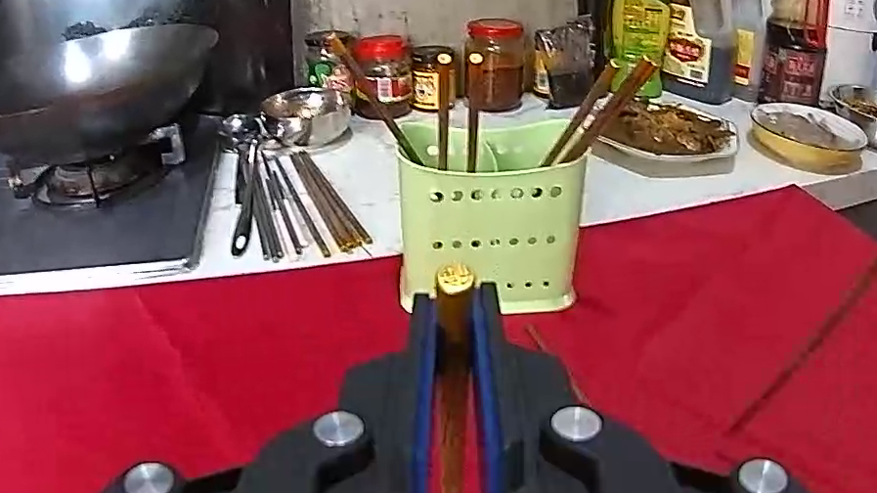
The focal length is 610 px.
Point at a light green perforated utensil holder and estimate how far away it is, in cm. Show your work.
Position in the image: (504, 219)
Endpoints: (402, 218), (579, 216)
Size in pixels = √((579 - 402)² + (218 - 216)²) = 177 px
Real size ≈ 13.2 cm
Depth = focal length · real size / size in pixels = 610 · 13.2 / 177 = 45.5 cm
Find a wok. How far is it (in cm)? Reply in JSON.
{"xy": [75, 101], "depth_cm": 49.6}
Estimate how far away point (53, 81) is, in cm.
71.2
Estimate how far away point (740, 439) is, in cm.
33.7
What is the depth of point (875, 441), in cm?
31.1
